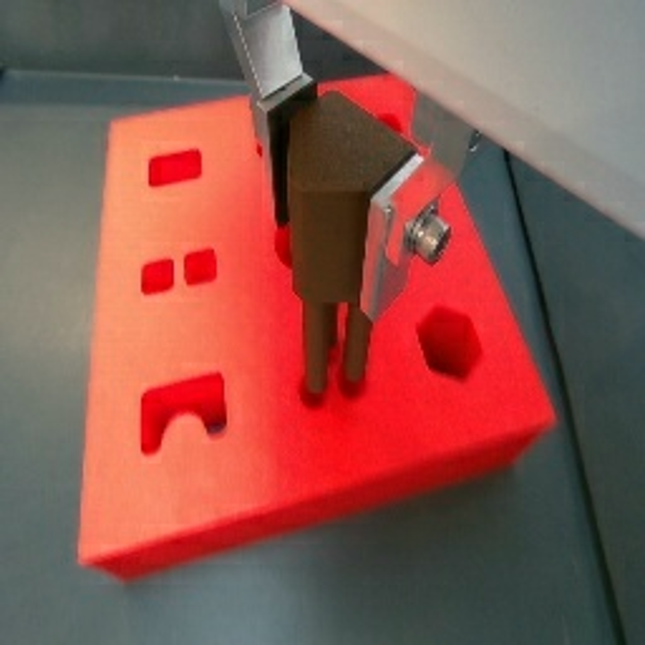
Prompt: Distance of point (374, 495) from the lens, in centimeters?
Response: 20.6

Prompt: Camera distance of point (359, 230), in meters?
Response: 0.125

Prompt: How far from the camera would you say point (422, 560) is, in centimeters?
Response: 21.4

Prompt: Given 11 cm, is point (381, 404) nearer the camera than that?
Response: no

